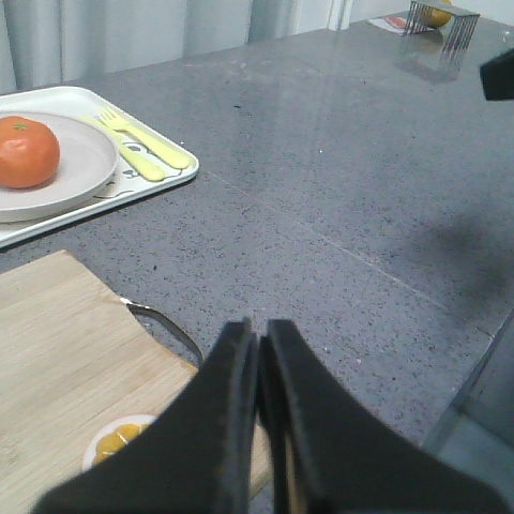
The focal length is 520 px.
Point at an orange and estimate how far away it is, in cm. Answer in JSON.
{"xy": [17, 149], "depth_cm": 47.0}
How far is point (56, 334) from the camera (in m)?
0.35
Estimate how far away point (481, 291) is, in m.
0.48
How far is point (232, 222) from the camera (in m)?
0.52
